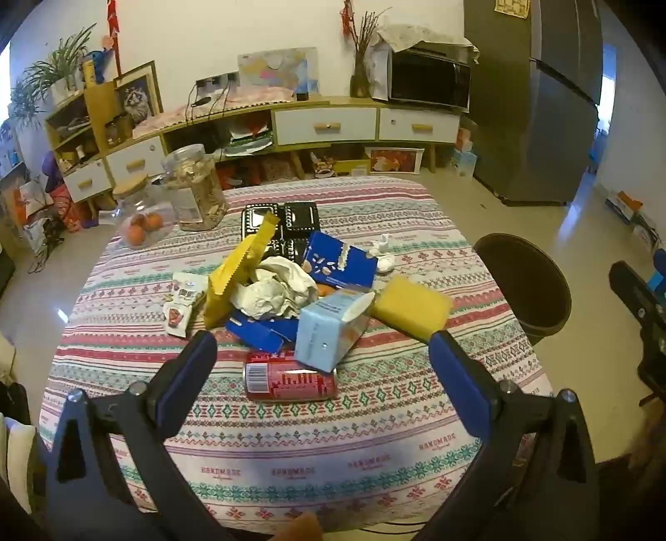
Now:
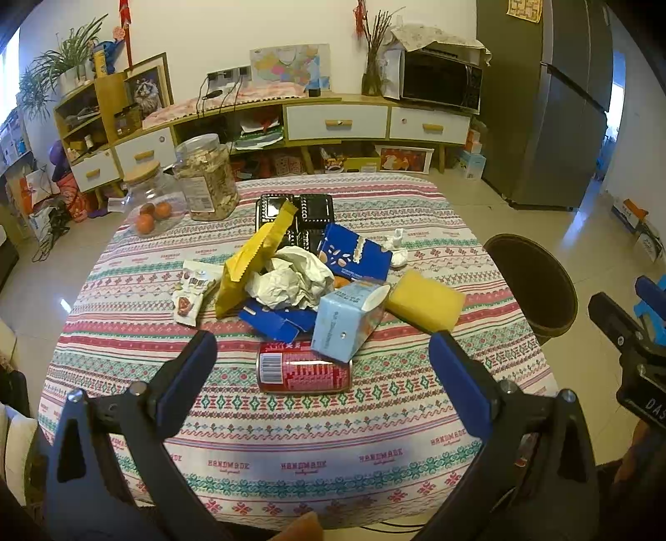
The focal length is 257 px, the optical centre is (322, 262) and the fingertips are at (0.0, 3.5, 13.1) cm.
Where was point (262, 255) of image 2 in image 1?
[245, 267]
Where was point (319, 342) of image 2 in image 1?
[302, 352]
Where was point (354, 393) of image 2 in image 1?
[341, 400]
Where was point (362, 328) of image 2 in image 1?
[346, 337]
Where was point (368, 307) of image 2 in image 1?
[349, 316]
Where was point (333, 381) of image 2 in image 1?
[318, 389]
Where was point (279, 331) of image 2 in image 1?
[265, 341]
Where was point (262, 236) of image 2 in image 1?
[245, 248]
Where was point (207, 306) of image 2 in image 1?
[197, 317]
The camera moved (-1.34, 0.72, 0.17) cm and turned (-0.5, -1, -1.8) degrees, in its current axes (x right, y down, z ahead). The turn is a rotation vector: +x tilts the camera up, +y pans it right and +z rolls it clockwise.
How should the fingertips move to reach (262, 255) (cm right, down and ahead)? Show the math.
Same point in image 1: (245, 267)
Lens distortion: too large to triangulate
Depth ≈ 25.5 cm
Right of the camera ≈ -6.1 cm
Down from the camera ≈ -0.6 cm
From the fingertips = (right, down, depth) − fingertips = (-6.1, -0.6, 25.5) − (0.0, 3.5, 13.1) = (-6.1, -4.1, 12.4) cm
Between the fingers? no
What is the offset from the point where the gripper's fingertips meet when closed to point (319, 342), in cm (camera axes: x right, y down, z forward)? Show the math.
Same point in image 1: (302, 352)
Lens distortion: too large to triangulate
Depth ≈ 19.8 cm
Right of the camera ≈ -0.2 cm
Down from the camera ≈ 6.4 cm
From the fingertips = (right, down, depth) − fingertips = (-0.2, 6.4, 19.8) − (0.0, 3.5, 13.1) = (-0.2, 2.9, 6.7) cm
Between the fingers? no
